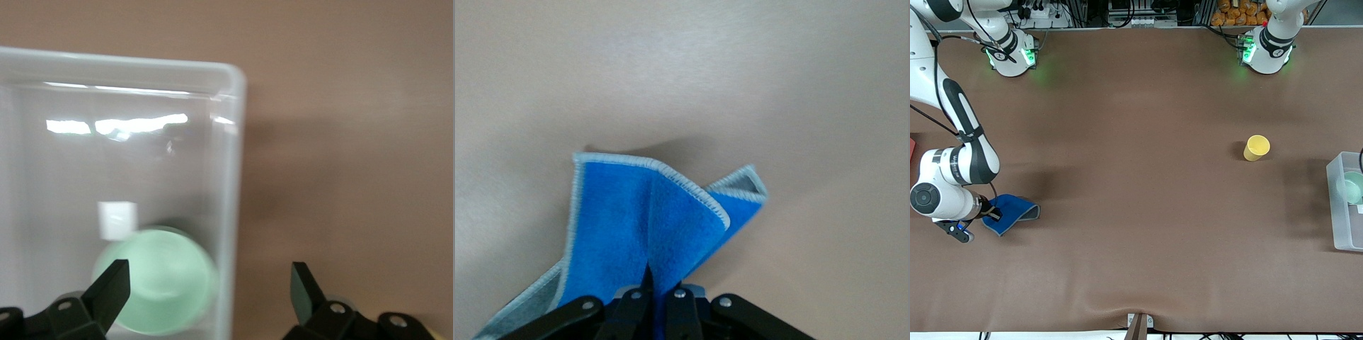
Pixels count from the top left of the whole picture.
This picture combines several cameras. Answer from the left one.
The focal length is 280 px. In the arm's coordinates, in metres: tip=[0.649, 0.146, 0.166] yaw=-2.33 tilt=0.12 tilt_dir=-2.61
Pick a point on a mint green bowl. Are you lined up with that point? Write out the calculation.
Mint green bowl: pixel (159, 283)
Going straight down, the gripper lands at: (204, 208)
Offset right in the picture ≈ -0.058 m
Offset up in the picture ≈ -0.091 m
Picture right, in the arm's axes = (cos(yaw), sin(yaw)) = (cos(-2.33), sin(-2.33)) = (-0.688, -0.725)
Picture up, in the arm's axes = (-sin(yaw), cos(yaw)) = (0.725, -0.688)
Move = offset right × picture right + offset up × picture up = -0.058 × (-0.688, -0.725) + (-0.091) × (0.725, -0.688) = (-0.026, 0.105) m
Goal = tip + move = (0.649, 0.146) + (-0.026, 0.105) = (0.623, 0.251) m
Distance to move = √((-0.026)² + 0.105²) = 0.108 m
Lined up (within 0.02 m)? 0.108 ≥ 0.02, so no
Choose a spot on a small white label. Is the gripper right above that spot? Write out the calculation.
Small white label: pixel (117, 218)
Going straight down, the gripper lands at: (204, 208)
Offset right in the picture ≈ -0.103 m
Offset up in the picture ≈ -0.008 m
Picture right, in the arm's axes = (cos(yaw), sin(yaw)) = (cos(-2.33), sin(-2.33)) = (-0.688, -0.725)
Picture up, in the arm's axes = (-sin(yaw), cos(yaw)) = (0.725, -0.688)
Move = offset right × picture right + offset up × picture up = -0.103 × (-0.688, -0.725) + (-0.008) × (0.725, -0.688) = (0.065, 0.080) m
Goal = tip + move = (0.649, 0.146) + (0.065, 0.080) = (0.714, 0.226) m
Distance to move = √(0.065² + 0.080²) = 0.103 m
Lined up (within 0.02 m)? 0.103 ≥ 0.02, so no
